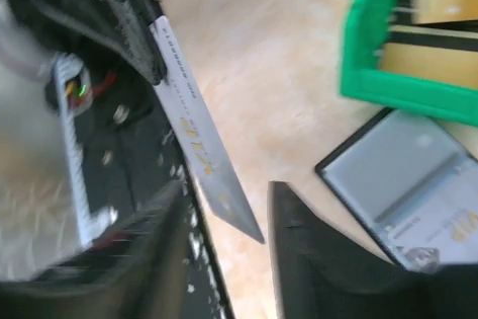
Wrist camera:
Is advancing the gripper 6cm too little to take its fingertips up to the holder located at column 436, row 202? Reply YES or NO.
YES

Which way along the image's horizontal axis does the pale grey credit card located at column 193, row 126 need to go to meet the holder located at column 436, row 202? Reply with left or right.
Right

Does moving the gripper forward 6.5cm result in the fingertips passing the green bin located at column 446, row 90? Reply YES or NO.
NO

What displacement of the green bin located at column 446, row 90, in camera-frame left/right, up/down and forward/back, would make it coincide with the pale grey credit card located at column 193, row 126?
Left 17.3cm; down 2.8cm; back 16.9cm

